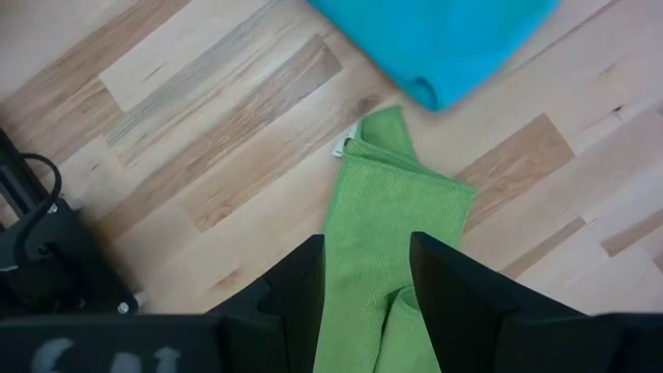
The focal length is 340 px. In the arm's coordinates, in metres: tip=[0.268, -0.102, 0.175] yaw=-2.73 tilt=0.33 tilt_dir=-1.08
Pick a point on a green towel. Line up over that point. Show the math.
Green towel: pixel (395, 200)
Going straight down, the gripper lands at: (353, 208)
Gap right in the image ~ 0.034 m
Gap up in the image ~ 0.007 m
Image right, in the arm's axes = (cos(yaw), sin(yaw)) = (cos(-2.73), sin(-2.73)) = (-0.916, -0.400)
Image up, in the arm's axes = (-sin(yaw), cos(yaw)) = (0.400, -0.916)
Move = gap right * image right + gap up * image up = 0.034 * (-0.916, -0.400) + 0.007 * (0.400, -0.916) = (-0.028, -0.020) m
New position = tip + move = (0.268, -0.102) + (-0.028, -0.020) = (0.240, -0.122) m
Length of the move = sqrt((-0.028)**2 + (-0.020)**2) = 0.034 m
Lined up before moving (within 0.02 m)? 0.034 >= 0.02, so no
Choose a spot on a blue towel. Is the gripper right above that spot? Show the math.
Blue towel: pixel (438, 41)
Going straight down, the gripper lands at: (353, 208)
Gap right in the image ~ 0.072 m
Gap up in the image ~ 0.139 m
Image right, in the arm's axes = (cos(yaw), sin(yaw)) = (cos(-2.73), sin(-2.73)) = (-0.916, -0.400)
Image up, in the arm's axes = (-sin(yaw), cos(yaw)) = (0.400, -0.916)
Move = gap right * image right + gap up * image up = 0.072 * (-0.916, -0.400) + 0.139 * (0.400, -0.916) = (-0.010, -0.156) m
New position = tip + move = (0.268, -0.102) + (-0.010, -0.156) = (0.258, -0.258) m
Length of the move = sqrt((-0.010)**2 + (-0.156)**2) = 0.156 m
Lined up (within 0.02 m)? 0.156 >= 0.02, so no
